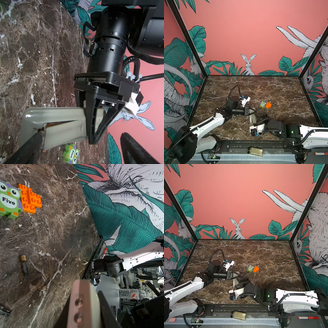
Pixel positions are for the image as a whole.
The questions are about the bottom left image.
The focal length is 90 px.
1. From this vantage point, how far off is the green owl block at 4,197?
about 7.6 inches
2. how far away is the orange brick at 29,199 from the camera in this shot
about 9.4 inches
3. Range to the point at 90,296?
about 2.5 inches
